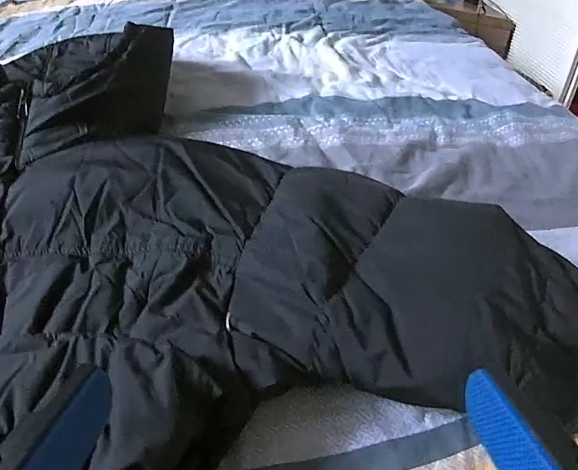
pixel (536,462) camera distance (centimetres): 6.7
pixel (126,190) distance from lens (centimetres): 33.5
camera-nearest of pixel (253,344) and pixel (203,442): pixel (203,442)
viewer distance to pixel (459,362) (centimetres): 23.0
